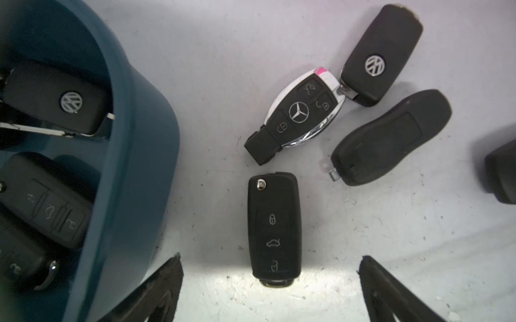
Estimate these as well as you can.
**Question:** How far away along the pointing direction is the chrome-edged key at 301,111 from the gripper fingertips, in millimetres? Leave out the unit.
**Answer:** 52

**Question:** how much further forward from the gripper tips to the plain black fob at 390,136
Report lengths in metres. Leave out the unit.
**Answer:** 0.041

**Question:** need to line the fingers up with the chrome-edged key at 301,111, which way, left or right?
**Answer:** right

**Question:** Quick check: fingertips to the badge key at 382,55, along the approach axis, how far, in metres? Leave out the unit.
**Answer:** 0.067

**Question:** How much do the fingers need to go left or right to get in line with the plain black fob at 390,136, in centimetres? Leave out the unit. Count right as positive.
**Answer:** 7.4

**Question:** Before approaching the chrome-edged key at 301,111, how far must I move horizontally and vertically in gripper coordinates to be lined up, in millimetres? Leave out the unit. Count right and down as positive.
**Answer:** 22, -63

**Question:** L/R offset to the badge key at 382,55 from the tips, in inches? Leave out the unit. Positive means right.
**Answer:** 2.9

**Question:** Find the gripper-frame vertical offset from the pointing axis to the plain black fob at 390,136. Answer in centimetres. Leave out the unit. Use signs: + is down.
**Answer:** -5.1

